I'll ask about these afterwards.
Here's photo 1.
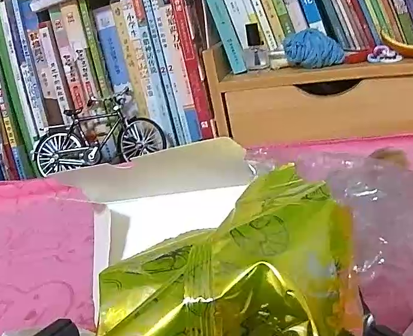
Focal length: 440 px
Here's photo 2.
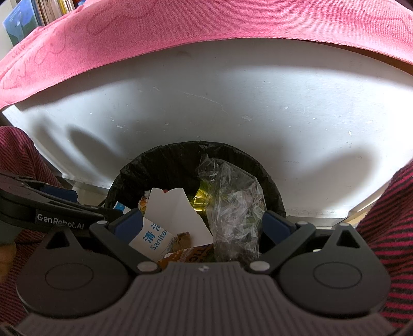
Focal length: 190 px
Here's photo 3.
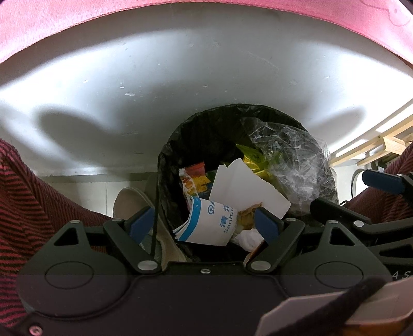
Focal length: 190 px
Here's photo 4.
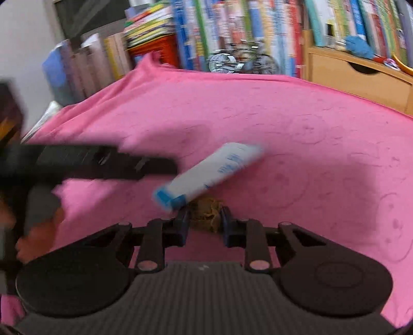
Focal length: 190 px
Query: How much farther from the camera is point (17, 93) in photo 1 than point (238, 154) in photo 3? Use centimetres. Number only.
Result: 23.8
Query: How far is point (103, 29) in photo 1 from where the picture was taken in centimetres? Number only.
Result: 55.2
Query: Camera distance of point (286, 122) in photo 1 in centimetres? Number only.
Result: 49.9
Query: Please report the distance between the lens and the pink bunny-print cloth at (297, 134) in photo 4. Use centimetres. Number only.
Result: 23.5
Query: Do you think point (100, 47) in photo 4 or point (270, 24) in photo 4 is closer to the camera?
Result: point (270, 24) in photo 4
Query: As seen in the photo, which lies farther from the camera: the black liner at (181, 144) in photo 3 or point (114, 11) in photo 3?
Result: black liner at (181, 144) in photo 3
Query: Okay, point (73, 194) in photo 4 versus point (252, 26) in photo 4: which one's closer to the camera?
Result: point (73, 194) in photo 4
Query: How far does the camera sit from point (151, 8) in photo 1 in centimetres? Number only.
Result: 51.9
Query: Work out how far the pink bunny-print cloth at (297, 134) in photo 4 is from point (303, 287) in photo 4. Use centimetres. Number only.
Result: 22.8
